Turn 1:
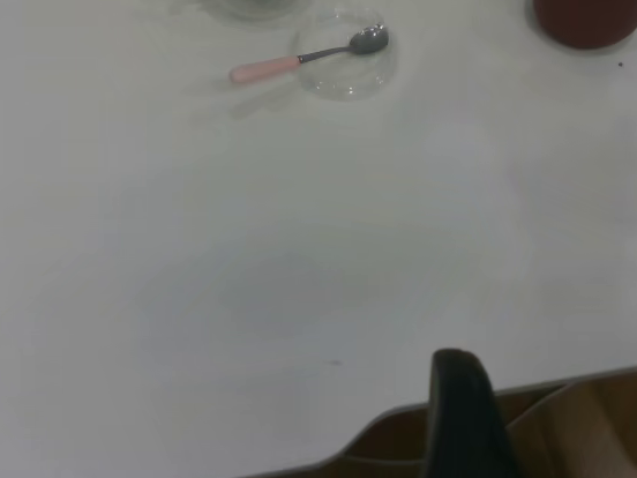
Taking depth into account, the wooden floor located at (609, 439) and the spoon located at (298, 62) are 94.7cm apart.
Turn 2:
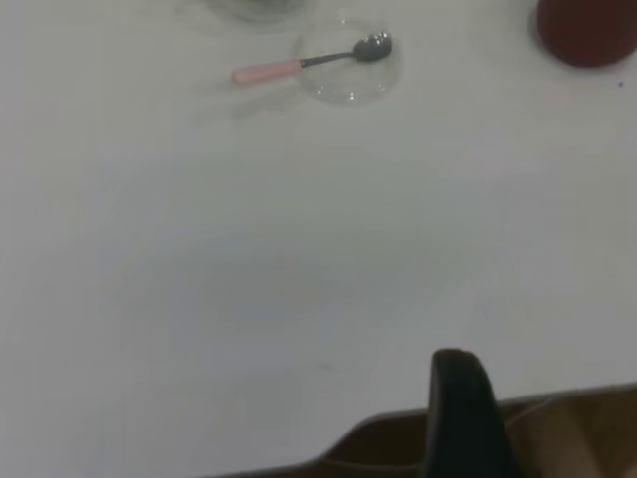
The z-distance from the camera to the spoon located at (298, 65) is 56.9cm.
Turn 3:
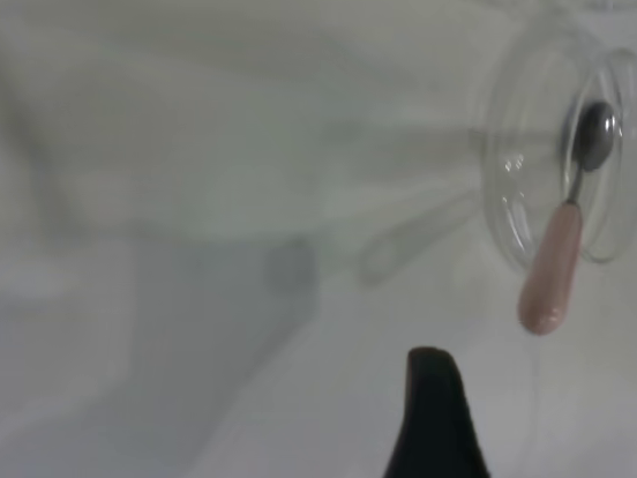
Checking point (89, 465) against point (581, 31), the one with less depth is point (89, 465).
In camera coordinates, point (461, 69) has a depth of 21.7cm.
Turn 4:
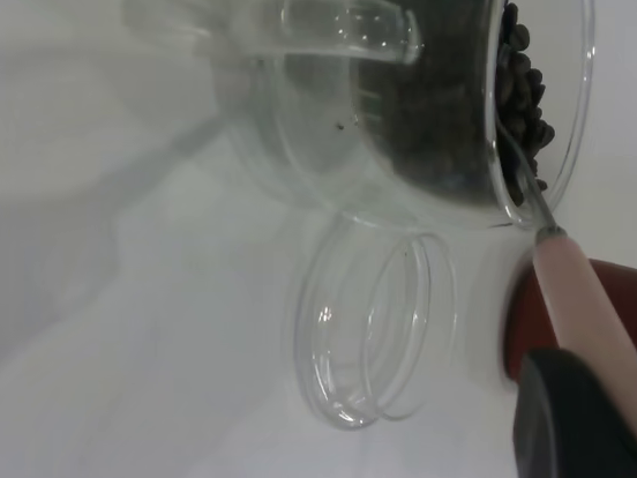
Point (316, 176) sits 25.0cm from the camera.
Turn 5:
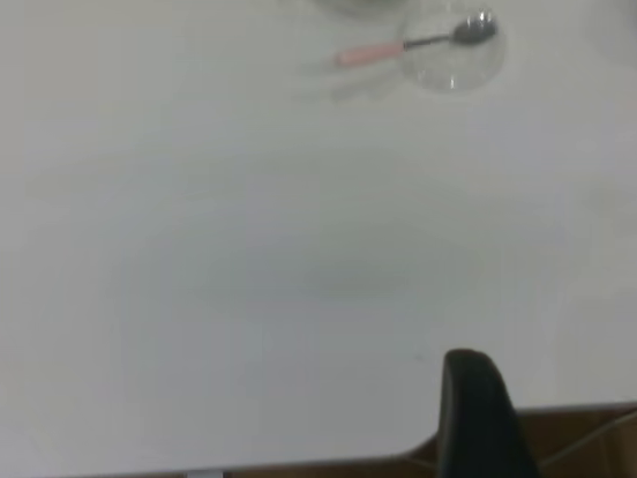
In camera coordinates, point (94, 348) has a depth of 48.3cm.
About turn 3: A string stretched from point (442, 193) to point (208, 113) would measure 9.1cm.
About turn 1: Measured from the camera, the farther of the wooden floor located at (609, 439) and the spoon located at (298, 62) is the wooden floor.
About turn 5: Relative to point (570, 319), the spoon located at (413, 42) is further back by 9.6cm.
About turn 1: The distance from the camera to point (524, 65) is 56.6cm.
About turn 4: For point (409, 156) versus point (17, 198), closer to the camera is point (17, 198).
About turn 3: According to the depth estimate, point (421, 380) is 11.0cm from the camera.
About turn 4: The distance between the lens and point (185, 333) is 21.1cm.
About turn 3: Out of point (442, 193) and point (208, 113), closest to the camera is point (208, 113).
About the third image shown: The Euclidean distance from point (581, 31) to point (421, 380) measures 20.3cm.
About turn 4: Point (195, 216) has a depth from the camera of 20.7cm.
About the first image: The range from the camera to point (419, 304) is 48.5cm.
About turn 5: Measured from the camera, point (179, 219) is 51.9cm away.
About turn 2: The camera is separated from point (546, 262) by 50.3cm.
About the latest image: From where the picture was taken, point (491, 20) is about 57.1cm away.
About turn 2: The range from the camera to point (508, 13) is 59.7cm.
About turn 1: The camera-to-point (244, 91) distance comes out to 56.0cm.
